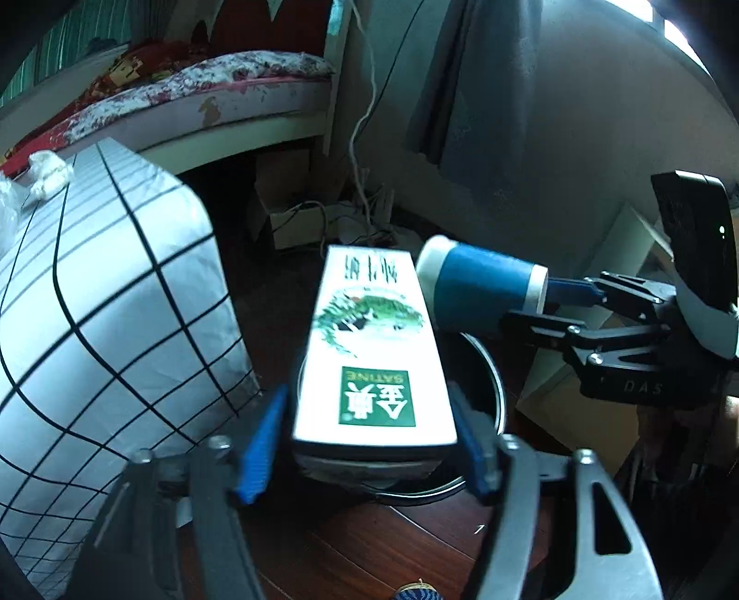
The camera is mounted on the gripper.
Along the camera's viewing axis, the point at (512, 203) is 63.8cm out.
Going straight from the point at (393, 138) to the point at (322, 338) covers 84.8cm.
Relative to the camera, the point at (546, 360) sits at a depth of 52.3cm.
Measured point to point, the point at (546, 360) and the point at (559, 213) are 37.6cm apart.
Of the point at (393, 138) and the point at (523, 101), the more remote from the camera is the point at (393, 138).
